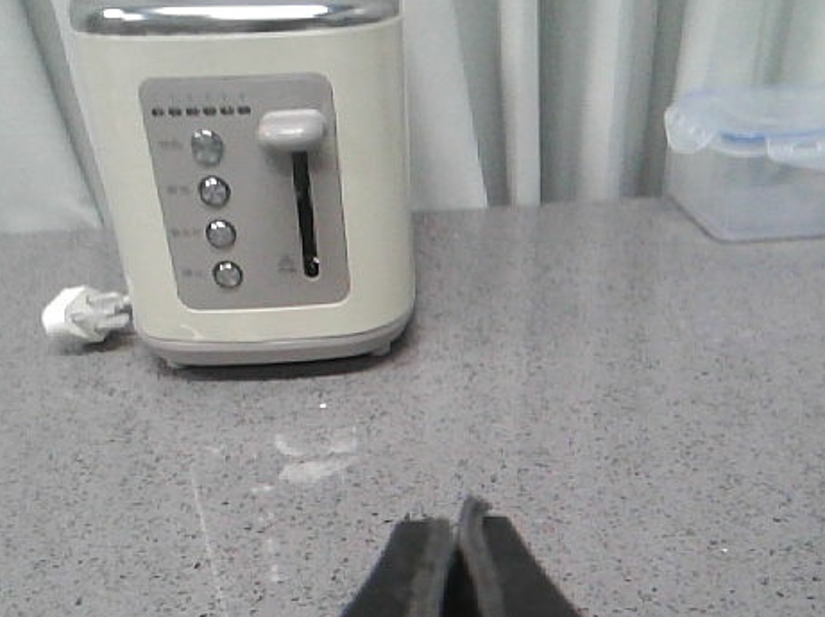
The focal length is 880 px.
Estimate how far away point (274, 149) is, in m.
0.37
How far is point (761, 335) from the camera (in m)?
0.49
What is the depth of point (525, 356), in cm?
47.8
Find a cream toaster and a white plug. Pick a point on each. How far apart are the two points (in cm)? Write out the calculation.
Cream toaster: at (244, 104), depth ≈ 38.3 cm
White plug: at (85, 313), depth ≈ 48.2 cm
Offset in the image plane ≈ 13.9 cm
Depth offset = 48.2 - 38.3 = 9.9 cm
Straight-line distance = √(offset in the image plane² + depth offset²) = √(13.9² + 9.9²) = 17.1 cm
